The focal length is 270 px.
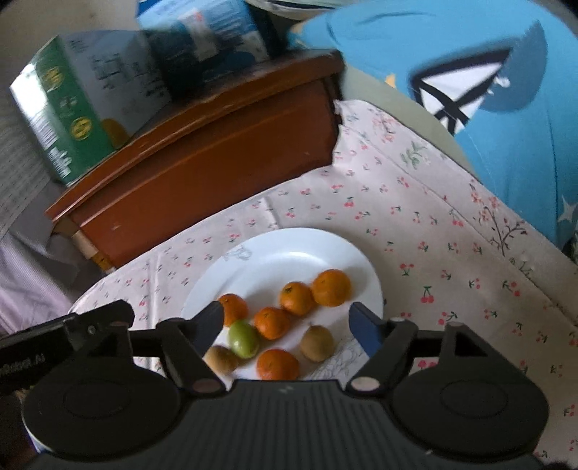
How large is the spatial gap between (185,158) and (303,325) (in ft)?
0.857

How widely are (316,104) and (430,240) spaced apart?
0.230m

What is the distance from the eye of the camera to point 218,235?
0.370m

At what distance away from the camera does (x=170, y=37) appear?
393 millimetres

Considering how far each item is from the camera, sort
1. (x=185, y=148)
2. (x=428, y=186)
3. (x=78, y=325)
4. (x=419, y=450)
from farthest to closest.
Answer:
(x=185, y=148)
(x=428, y=186)
(x=78, y=325)
(x=419, y=450)

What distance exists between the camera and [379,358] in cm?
6.8

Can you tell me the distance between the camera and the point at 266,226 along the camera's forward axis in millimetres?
350

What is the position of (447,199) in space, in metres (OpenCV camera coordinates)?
(0.146, -0.039, 0.208)

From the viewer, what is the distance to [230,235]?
0.362 meters

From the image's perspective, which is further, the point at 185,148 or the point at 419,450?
the point at 185,148

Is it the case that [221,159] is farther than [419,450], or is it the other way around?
[221,159]

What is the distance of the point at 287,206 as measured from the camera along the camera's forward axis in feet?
1.182

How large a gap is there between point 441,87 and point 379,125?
115 millimetres

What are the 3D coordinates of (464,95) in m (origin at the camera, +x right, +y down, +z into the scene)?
(0.123, -0.101, 0.134)

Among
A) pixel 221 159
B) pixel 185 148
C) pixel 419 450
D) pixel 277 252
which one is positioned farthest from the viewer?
pixel 221 159

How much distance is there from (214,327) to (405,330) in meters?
0.080

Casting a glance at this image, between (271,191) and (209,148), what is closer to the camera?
(209,148)

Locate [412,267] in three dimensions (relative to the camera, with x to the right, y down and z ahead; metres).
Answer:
(0.122, 0.024, 0.238)

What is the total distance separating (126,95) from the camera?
32.2cm

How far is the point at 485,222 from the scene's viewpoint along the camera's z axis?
0.550 feet

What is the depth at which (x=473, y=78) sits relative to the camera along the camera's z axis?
4.62 inches

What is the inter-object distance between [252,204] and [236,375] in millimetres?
244

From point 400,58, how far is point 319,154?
0.711ft
